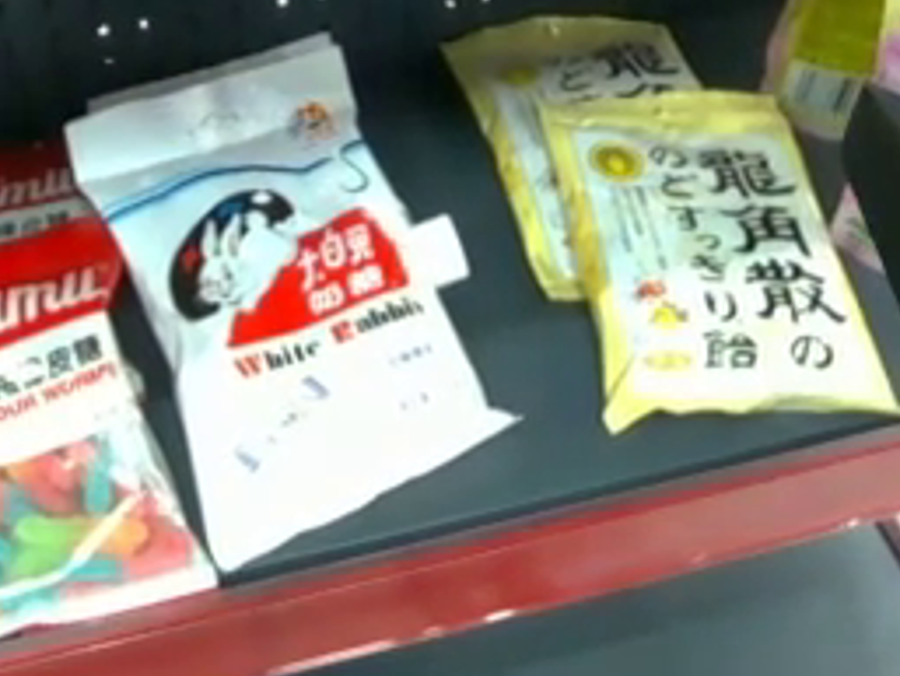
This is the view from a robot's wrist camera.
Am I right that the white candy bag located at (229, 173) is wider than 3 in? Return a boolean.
True
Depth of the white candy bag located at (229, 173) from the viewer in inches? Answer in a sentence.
The distance from the camera to the white candy bag located at (229, 173) is 21.5 in.
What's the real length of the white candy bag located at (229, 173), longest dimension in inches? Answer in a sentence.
From one end to the other, the white candy bag located at (229, 173) is roughly 8.3 in.
